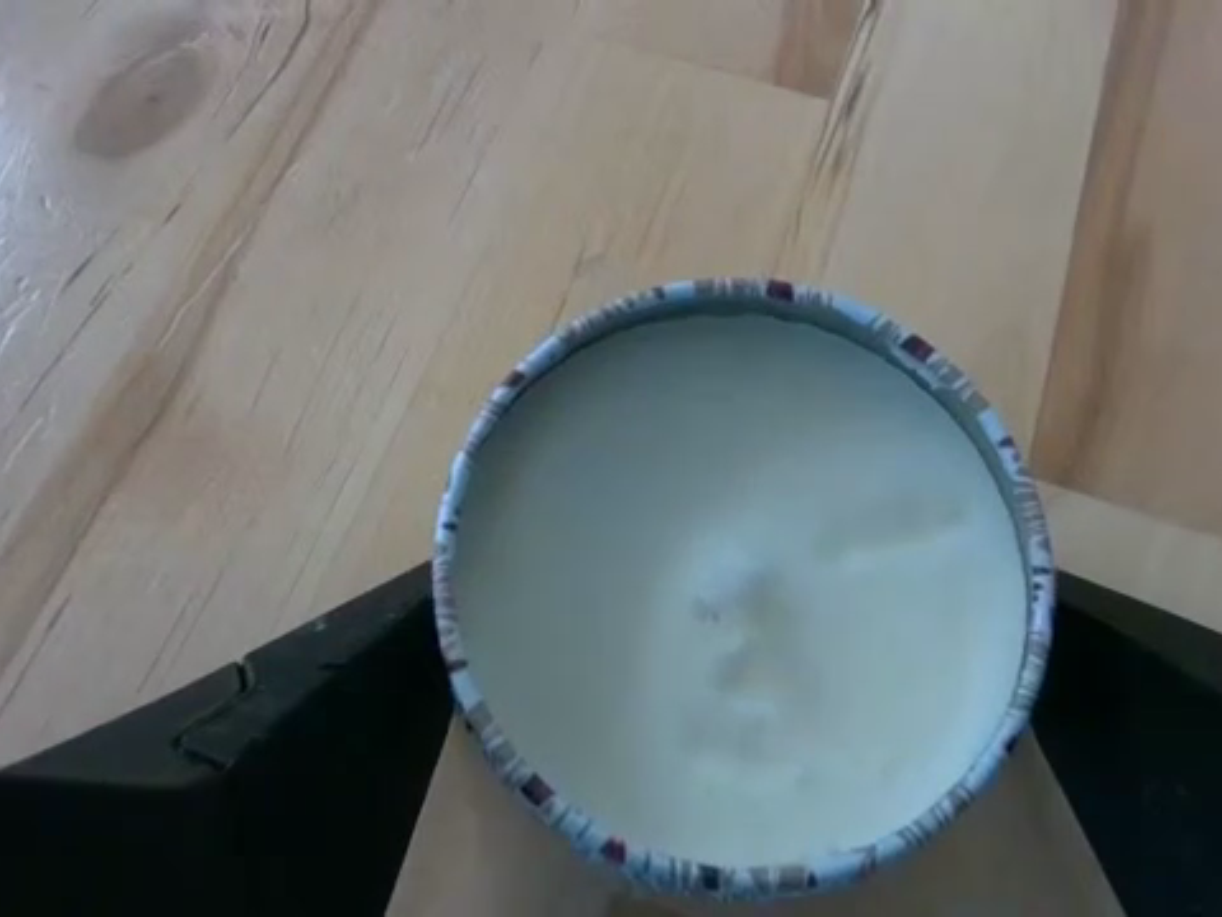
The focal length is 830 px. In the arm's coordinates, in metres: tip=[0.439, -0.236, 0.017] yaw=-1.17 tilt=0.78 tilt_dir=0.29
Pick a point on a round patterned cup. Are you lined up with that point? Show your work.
Round patterned cup: at (660, 869)
Going straight down, the gripper lands at: (733, 610)
Gap right in the picture ≈ -0.012 m
Gap up in the picture ≈ -0.031 m
Picture right, in the arm's axes = (cos(yaw), sin(yaw)) = (cos(-1.17), sin(-1.17)) = (0.390, -0.921)
Picture up, in the arm's axes = (-sin(yaw), cos(yaw)) = (0.921, 0.390)
Move = gap right × picture right + gap up × picture up = -0.012 × (0.390, -0.921) + (-0.031) × (0.921, 0.390) = (-0.033, -0.001) m
Goal = tip + move = (0.439, -0.236) + (-0.033, -0.001) = (0.406, -0.237) m
Length of the move = √((-0.033)² + (-0.001)²) = 0.033 m
Lined up (within 0.02 m)? 0.033 ≥ 0.02, so no
